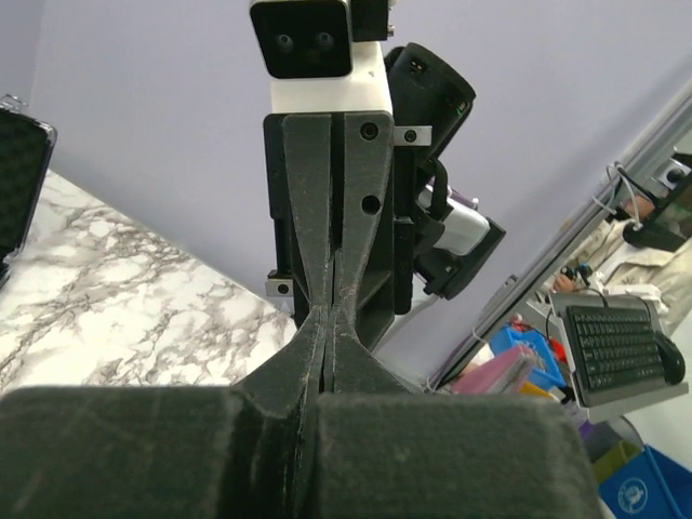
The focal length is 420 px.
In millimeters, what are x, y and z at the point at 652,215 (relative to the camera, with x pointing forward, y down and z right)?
(548, -64, 397)

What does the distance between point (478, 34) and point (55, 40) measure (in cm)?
78.4

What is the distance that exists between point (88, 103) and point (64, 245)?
0.312 metres

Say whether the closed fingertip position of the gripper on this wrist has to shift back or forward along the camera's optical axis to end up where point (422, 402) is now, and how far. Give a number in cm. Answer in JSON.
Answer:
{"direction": "back", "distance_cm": 11.6}

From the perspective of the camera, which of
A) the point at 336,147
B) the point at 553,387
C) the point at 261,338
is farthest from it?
the point at 553,387

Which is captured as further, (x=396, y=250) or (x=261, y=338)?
(x=261, y=338)

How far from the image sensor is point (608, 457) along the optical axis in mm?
2263

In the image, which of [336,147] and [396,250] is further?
[396,250]

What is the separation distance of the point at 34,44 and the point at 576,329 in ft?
3.589

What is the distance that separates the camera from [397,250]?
0.213m

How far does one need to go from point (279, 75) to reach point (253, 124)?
0.638 metres

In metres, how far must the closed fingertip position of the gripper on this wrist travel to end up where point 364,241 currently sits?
0.040

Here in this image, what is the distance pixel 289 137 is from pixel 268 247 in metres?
0.734

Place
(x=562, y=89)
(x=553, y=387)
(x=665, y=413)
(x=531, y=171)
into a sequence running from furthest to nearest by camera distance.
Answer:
(x=665, y=413) → (x=553, y=387) → (x=531, y=171) → (x=562, y=89)

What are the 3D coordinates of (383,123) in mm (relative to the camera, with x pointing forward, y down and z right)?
(183, -61, 15)

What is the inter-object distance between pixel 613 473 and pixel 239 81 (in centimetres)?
245.5

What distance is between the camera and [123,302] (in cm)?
71.5

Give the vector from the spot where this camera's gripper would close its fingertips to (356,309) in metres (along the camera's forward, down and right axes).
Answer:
(0.018, -0.001, 0.009)

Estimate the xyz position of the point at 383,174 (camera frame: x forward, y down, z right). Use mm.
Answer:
(182, -39, 15)

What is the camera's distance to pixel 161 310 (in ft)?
2.443

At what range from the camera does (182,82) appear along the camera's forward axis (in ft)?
2.602

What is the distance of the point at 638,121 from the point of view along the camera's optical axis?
661mm

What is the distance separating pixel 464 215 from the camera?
477 mm

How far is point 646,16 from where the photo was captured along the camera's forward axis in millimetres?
604

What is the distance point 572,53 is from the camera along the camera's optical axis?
64.0 centimetres

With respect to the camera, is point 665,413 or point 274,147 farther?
point 665,413

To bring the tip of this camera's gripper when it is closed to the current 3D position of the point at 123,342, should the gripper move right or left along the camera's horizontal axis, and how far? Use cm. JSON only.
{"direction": "left", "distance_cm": 34.6}
